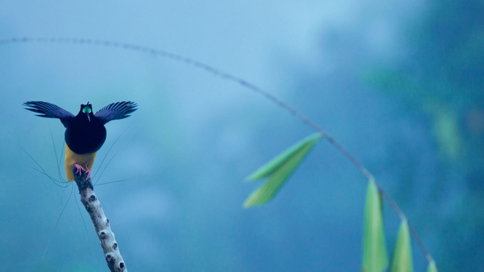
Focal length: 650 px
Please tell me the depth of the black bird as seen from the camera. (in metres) 1.68m.
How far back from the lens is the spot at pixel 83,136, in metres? 1.68m.
